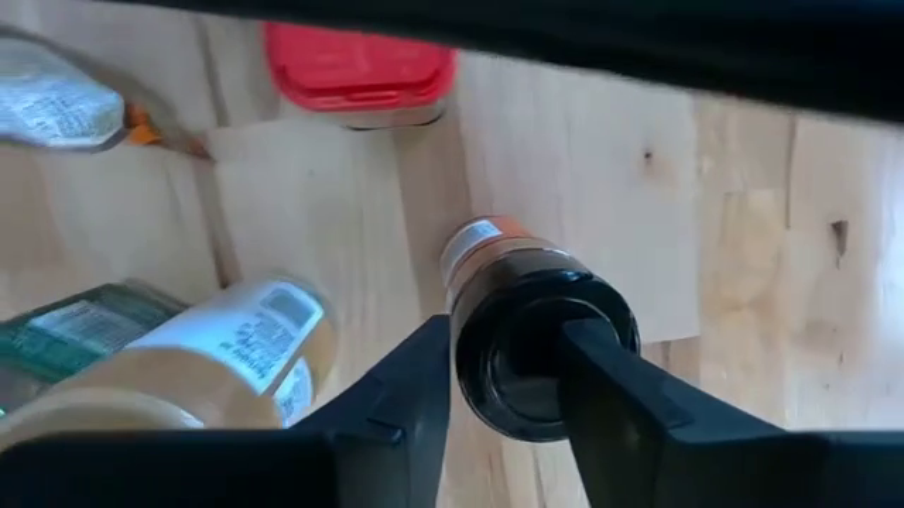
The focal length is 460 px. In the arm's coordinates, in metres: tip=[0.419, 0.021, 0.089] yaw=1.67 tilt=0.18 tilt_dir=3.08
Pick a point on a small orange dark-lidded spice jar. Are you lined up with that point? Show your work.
Small orange dark-lidded spice jar: pixel (534, 346)
Spot straight below the gripper: (502, 333)
Offset right in the picture ≈ 0.006 m
Offset up in the picture ≈ -0.001 m
Picture right, in the arm's axes = (cos(yaw), sin(yaw)) = (cos(1.67), sin(1.67)) = (-0.099, 0.995)
Picture up, in the arm's axes = (-sin(yaw), cos(yaw)) = (-0.995, -0.099)
Move = offset right × picture right + offset up × picture up = 0.006 × (-0.099, 0.995) + (-0.001) × (-0.995, -0.099) = (0.000, 0.006) m
Goal = tip + move = (0.419, 0.021) + (0.000, 0.006) = (0.419, 0.027) m
Distance to move = √(0.000² + 0.006²) = 0.006 m
Lined up (within 0.02 m)? 0.006 < 0.02, so yes
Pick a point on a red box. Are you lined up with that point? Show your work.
Red box: pixel (362, 78)
Spot straight below the gripper: (502, 333)
Offset right in the picture ≈ -0.034 m
Offset up in the picture ≈ 0.061 m
Picture right, in the arm's axes = (cos(yaw), sin(yaw)) = (cos(1.67), sin(1.67)) = (-0.099, 0.995)
Picture up, in the arm's axes = (-sin(yaw), cos(yaw)) = (-0.995, -0.099)
Move = offset right × picture right + offset up × picture up = -0.034 × (-0.099, 0.995) + 0.061 × (-0.995, -0.099) = (-0.057, -0.040) m
Goal = tip + move = (0.419, 0.021) + (-0.057, -0.040) = (0.362, -0.019) m
Distance to move = √((-0.057)² + (-0.040)²) = 0.070 m
Lined up (within 0.02 m)? 0.070 ≥ 0.02, so no
